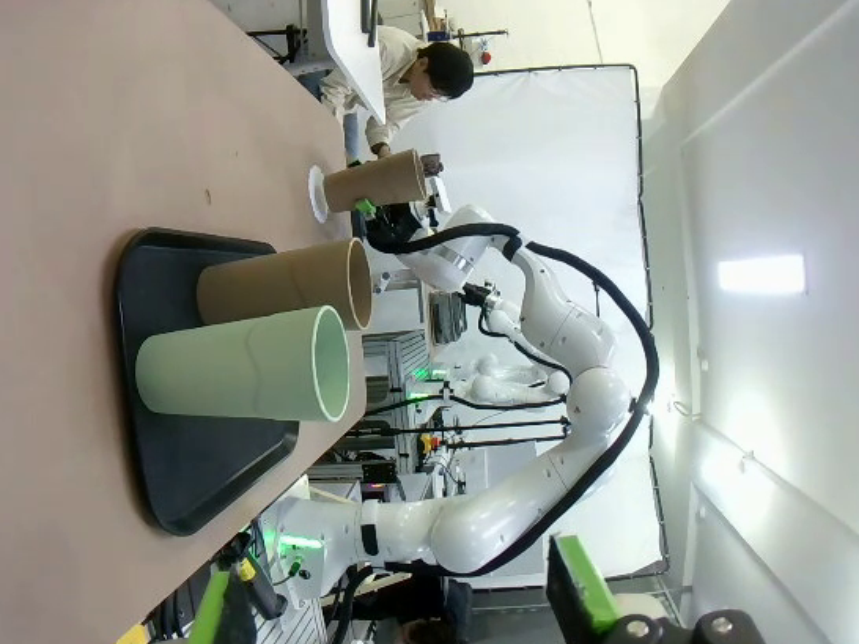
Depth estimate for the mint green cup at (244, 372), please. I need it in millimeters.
That's 392 mm.
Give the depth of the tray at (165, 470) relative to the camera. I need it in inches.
Roughly 17.9 in from the viewpoint.
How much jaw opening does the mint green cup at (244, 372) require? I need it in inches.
Probably around 2.8 in.
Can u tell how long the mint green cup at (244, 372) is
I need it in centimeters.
Around 17.7 cm long.
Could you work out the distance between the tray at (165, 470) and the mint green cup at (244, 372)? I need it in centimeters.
That's roughly 14.1 cm.
